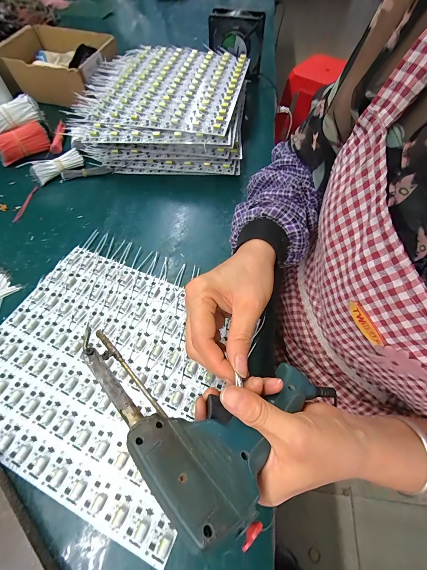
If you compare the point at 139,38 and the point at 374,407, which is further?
the point at 139,38

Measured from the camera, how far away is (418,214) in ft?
0.622

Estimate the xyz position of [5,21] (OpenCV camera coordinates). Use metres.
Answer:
(-0.505, -0.639, 0.638)

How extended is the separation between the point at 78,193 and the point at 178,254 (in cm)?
23.5

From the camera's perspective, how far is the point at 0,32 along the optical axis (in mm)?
636

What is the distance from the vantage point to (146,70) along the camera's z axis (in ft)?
1.708

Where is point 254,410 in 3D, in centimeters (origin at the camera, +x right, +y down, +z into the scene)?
(2.9, 8.9, 18.6)

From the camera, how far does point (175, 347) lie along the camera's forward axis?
12.13 inches

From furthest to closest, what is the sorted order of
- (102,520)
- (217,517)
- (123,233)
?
(123,233), (102,520), (217,517)

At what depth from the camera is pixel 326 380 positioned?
338mm

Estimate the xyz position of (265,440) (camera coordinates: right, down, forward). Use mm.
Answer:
(38, 114, 192)

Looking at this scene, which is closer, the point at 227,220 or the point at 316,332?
the point at 316,332

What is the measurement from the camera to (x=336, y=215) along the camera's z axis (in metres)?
0.235

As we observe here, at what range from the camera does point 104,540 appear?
0.222 m

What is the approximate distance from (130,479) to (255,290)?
8.22 inches

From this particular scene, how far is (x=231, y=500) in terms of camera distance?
0.525 ft

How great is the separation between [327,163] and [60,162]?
1.486 ft

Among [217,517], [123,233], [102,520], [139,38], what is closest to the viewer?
[217,517]

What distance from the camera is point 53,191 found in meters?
0.467

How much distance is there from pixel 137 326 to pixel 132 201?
23.6 cm

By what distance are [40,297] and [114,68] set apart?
50.4 cm

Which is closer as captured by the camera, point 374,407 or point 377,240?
point 377,240

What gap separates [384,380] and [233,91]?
512 mm
